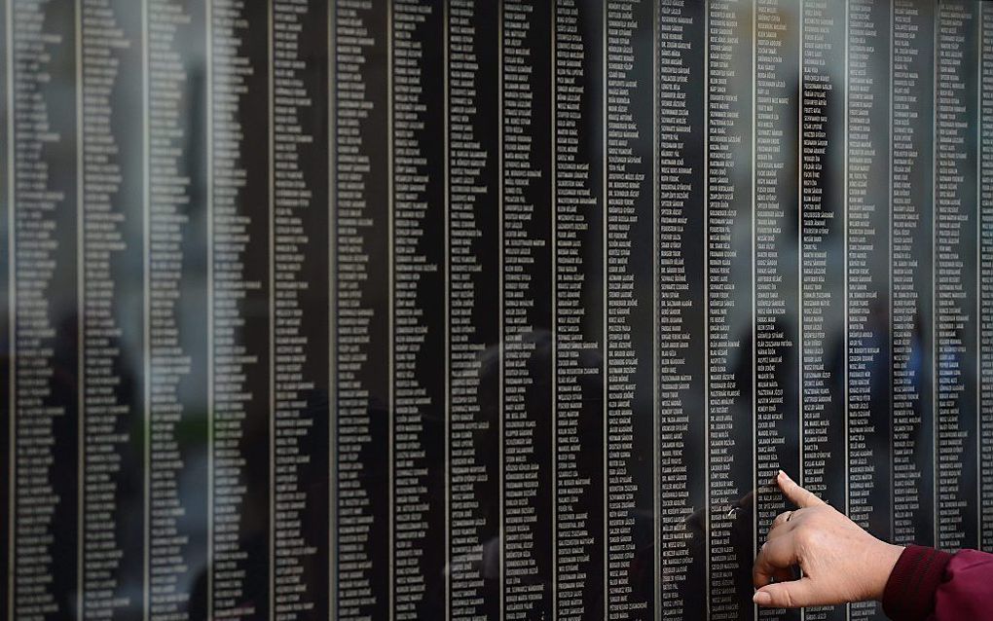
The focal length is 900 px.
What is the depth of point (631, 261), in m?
0.893
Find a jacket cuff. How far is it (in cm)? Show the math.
Position in the image: (914, 583)
Opposite edges: (895, 620), (933, 547)
Size in pixels = sqrt((933 - 895)^2 + (620 - 547)^2) = 82 px
Physical size: about 7.5 cm
Depth = focal length * physical size / size in pixels = 900 * 7.5 / 82 = 82.3 cm
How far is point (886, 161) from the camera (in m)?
0.947
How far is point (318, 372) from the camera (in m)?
0.836
